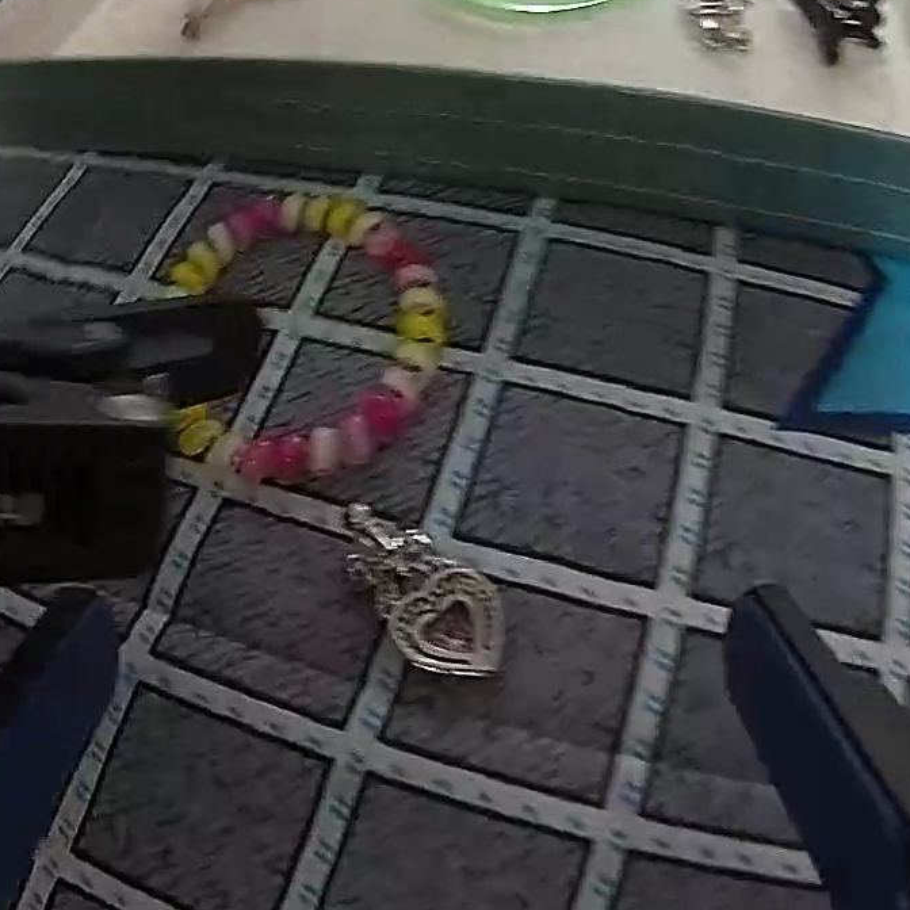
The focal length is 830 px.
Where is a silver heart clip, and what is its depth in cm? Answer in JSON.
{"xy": [436, 607], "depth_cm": 13.4}
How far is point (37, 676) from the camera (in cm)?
8.2
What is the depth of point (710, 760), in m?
0.12
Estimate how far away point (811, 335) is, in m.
0.16
